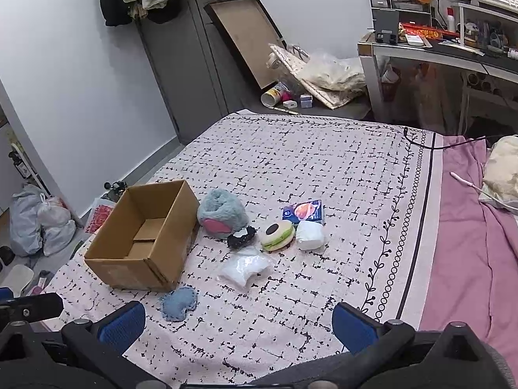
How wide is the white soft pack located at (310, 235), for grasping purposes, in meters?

0.046 meters.

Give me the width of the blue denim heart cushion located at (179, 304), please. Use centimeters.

5.8 centimeters.

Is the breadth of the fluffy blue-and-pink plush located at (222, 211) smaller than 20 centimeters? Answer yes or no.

Yes.

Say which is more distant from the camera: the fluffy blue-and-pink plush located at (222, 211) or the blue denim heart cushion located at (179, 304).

The fluffy blue-and-pink plush.

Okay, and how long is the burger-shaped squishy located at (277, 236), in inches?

2.4 inches.

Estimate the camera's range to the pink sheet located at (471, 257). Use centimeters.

35.5 centimeters.

